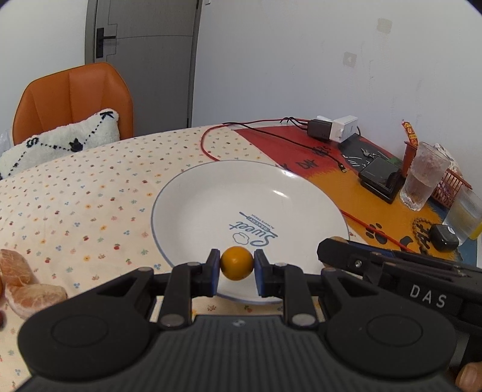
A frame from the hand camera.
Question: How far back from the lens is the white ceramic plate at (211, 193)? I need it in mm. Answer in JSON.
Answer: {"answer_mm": 280}

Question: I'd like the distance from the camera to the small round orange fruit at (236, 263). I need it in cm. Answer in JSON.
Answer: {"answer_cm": 14}

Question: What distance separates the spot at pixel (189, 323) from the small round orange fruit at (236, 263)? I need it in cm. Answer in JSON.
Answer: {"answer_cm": 8}

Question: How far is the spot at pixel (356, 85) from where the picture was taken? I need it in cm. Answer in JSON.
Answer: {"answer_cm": 65}

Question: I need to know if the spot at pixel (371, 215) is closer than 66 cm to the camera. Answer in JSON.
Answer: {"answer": true}

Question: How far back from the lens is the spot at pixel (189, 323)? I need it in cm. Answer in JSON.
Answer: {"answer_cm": 6}

